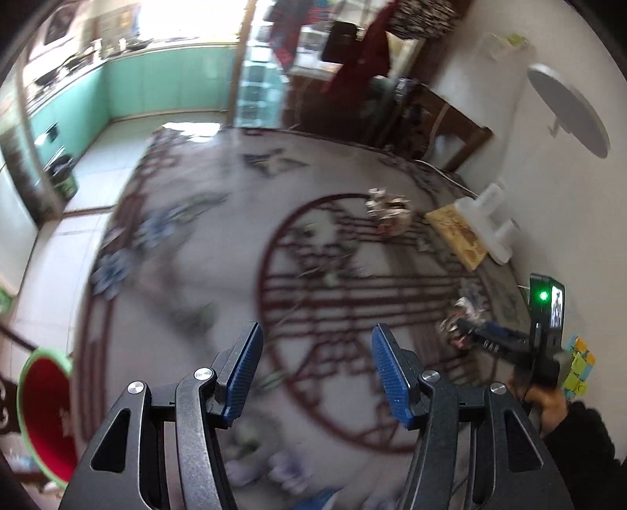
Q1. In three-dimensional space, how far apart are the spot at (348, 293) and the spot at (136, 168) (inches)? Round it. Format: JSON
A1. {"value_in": 17}

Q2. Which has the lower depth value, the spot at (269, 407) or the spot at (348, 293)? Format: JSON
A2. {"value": "spot at (269, 407)"}

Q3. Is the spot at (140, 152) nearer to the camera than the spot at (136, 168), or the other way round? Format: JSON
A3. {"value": "spot at (136, 168)"}

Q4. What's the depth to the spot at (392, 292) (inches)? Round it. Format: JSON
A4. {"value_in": 13}

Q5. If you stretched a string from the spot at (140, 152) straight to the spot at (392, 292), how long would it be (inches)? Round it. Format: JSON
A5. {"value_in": 79}

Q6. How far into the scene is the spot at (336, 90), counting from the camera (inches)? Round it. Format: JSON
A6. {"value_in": 29}

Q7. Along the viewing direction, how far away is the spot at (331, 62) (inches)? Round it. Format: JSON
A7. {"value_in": 26}

